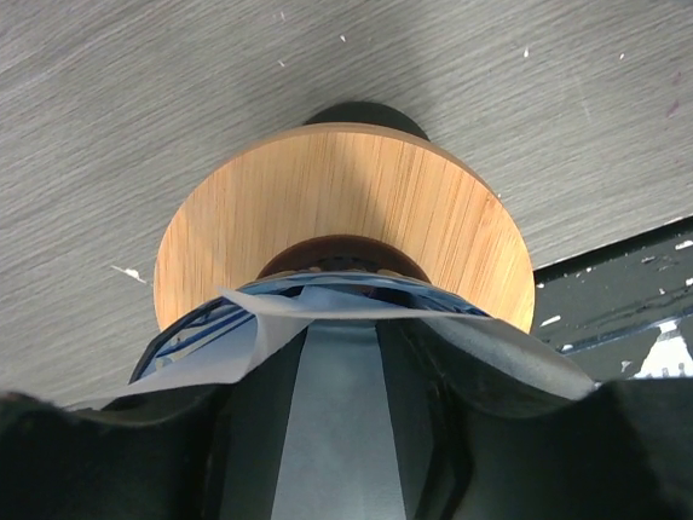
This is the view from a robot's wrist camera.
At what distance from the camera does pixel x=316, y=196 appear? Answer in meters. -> 0.127
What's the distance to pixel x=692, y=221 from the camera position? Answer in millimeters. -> 283
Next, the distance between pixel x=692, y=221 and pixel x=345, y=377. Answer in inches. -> 10.5
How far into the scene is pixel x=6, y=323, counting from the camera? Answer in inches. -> 13.2
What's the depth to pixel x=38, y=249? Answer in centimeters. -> 30.6
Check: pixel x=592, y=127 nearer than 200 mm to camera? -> No
